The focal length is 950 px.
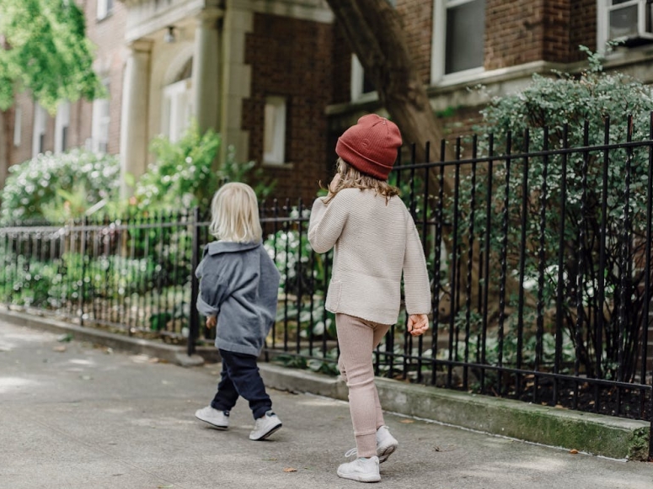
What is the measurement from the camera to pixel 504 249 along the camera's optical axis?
586 centimetres

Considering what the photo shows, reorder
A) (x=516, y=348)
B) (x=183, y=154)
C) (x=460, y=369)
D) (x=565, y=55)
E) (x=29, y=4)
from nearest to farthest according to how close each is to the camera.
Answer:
(x=516, y=348) < (x=460, y=369) < (x=565, y=55) < (x=183, y=154) < (x=29, y=4)

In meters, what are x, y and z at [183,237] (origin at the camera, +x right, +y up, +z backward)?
(-1.62, 0.08, -10.74)

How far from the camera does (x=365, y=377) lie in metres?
4.50

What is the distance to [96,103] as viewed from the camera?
21737 millimetres

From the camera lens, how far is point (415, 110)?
30.2ft

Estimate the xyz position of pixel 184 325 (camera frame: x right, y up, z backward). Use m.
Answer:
(-1.47, -0.84, -9.86)

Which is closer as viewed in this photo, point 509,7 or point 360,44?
point 360,44

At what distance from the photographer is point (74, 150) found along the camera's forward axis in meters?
19.8

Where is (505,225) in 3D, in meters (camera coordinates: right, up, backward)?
(1.10, 0.12, -5.85)

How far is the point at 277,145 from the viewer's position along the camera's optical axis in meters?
15.7

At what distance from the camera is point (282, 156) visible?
15.7m

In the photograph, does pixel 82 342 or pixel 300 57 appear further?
pixel 300 57

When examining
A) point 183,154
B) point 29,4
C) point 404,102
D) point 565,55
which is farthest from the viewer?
point 29,4

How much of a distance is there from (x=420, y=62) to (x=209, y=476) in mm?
9323

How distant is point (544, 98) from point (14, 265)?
10.1 meters

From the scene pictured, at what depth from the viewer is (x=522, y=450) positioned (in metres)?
5.16

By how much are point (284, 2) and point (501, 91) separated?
531 cm

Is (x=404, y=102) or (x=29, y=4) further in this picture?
(x=29, y=4)

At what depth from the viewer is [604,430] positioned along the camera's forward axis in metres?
4.98

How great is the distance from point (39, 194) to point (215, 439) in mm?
15014

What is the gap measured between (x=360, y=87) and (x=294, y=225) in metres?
2.43

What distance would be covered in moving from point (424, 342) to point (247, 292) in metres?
3.54
